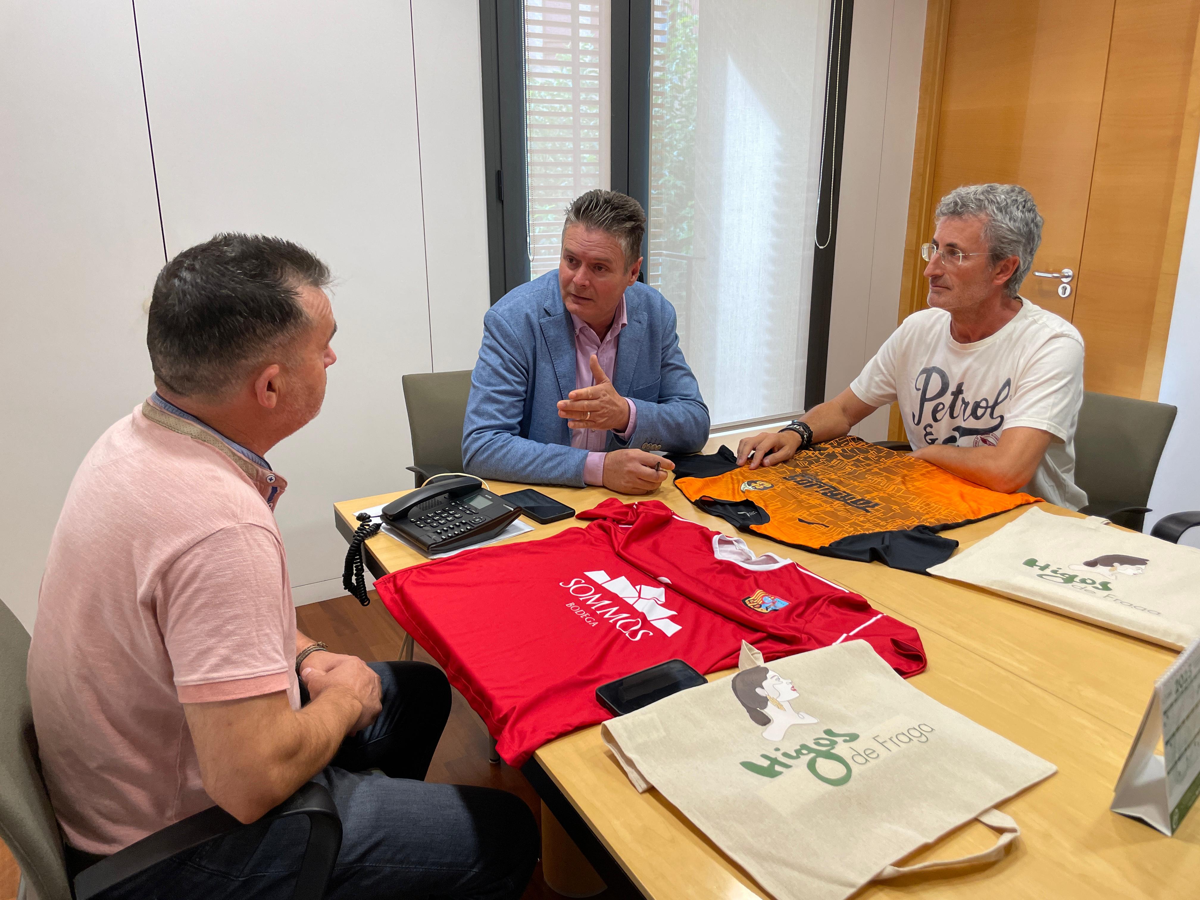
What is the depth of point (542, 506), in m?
1.734
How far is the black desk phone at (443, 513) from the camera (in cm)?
164.0
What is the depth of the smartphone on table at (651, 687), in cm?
105.9
